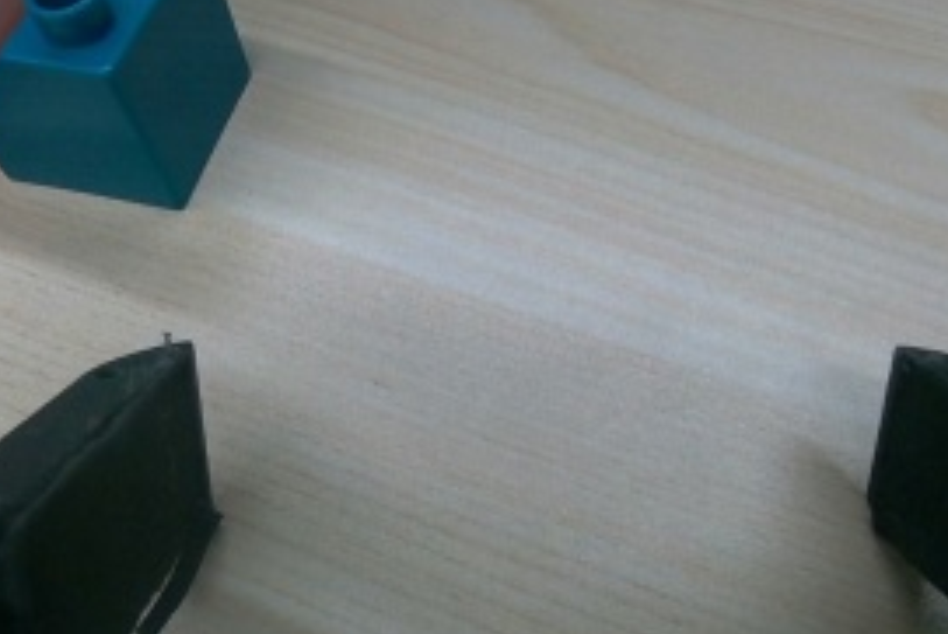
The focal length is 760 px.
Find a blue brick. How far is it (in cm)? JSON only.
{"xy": [120, 75], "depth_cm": 10.0}
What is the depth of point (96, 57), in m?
0.099
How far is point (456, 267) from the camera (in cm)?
11.7
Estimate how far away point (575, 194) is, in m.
0.123
